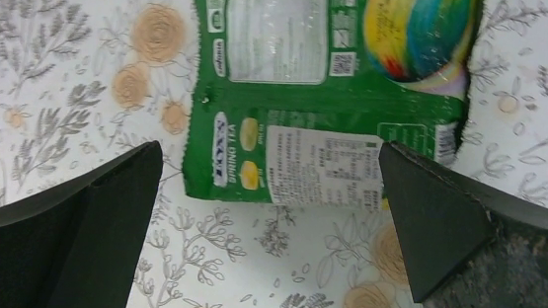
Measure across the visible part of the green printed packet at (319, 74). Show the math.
Physical size ≈ 14.9 cm
Edge pixels: (200, 68), (467, 83)
Size in pixels = √((467 - 200)² + (83 - 68)²) = 267 px
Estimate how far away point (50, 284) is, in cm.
7.7
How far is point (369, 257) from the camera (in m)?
0.221
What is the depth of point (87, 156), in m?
0.273
